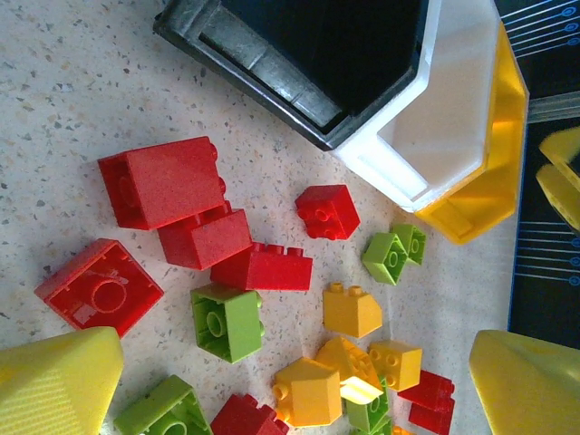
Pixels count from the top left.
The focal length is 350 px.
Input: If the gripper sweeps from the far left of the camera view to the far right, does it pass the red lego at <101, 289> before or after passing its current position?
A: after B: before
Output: B: before
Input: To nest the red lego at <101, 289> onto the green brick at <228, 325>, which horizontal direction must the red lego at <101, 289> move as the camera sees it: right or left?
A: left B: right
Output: B: right
